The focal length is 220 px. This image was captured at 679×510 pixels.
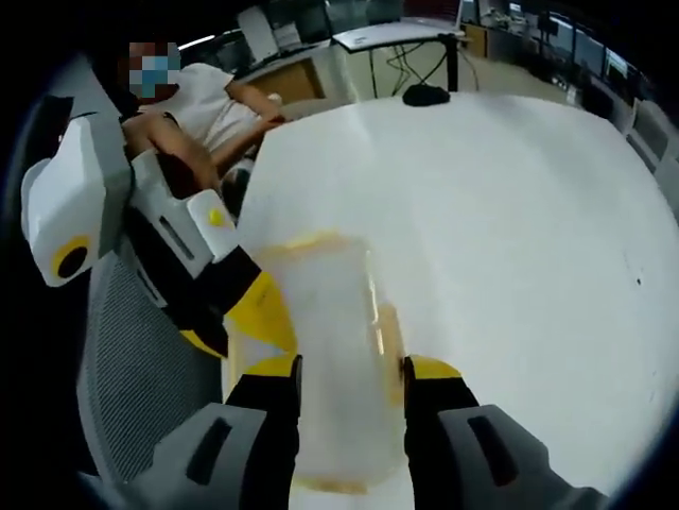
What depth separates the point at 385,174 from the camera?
27.4 cm

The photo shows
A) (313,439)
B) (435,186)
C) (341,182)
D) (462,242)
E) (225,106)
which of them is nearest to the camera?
(313,439)

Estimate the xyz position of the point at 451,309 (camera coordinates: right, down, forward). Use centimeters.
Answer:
(9.2, 4.7, 18.2)

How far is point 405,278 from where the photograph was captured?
0.207 metres

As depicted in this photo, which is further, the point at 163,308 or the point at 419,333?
the point at 419,333

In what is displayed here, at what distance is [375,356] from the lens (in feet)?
0.594

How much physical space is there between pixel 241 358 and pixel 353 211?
0.689ft

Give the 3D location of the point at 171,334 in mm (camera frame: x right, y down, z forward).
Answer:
(-206, 89, 189)

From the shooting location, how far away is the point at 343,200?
0.270 meters

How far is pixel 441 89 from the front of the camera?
1.070 feet

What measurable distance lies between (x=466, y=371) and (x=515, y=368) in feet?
0.163

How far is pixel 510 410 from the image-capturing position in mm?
123

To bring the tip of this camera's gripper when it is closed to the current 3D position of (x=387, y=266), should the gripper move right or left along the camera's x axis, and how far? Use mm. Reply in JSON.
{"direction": "right", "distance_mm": 27}

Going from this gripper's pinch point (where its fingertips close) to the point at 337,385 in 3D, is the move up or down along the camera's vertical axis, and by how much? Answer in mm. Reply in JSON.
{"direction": "down", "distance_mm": 57}

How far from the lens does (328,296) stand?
8.56 inches

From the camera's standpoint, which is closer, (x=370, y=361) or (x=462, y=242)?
(x=370, y=361)

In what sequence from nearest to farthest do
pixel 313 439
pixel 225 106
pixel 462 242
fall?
pixel 313 439
pixel 462 242
pixel 225 106

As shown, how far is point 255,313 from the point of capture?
9.7 centimetres

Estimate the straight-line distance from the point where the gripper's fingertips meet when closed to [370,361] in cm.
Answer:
6.3

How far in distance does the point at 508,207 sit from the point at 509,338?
14.9 cm

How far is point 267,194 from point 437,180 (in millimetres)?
241

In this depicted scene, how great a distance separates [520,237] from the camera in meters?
0.192

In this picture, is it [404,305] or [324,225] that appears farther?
[324,225]

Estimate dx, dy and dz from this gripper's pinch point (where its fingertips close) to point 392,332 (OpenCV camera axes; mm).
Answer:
(27, 10, 60)

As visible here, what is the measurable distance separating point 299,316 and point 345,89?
228.1 cm

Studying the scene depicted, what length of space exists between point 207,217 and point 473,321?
206mm

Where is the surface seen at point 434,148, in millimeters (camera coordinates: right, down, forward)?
(123, -157, 280)
